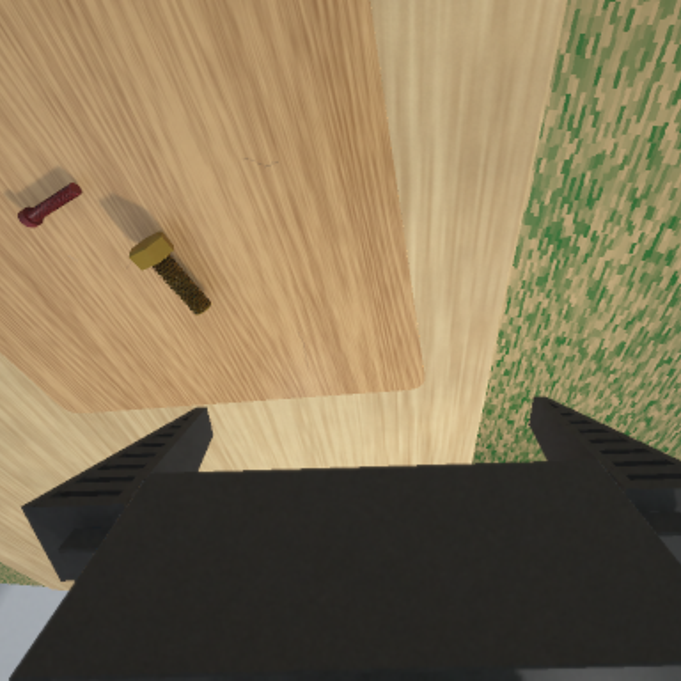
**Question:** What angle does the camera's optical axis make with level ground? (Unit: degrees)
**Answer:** 47

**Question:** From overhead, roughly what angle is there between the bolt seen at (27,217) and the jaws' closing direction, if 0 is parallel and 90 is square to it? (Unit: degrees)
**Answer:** 24

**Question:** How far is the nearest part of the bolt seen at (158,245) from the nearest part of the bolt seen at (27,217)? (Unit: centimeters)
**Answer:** 3

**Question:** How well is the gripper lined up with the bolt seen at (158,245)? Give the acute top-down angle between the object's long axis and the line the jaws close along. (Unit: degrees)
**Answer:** 67

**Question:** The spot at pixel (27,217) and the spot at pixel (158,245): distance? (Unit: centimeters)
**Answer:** 7

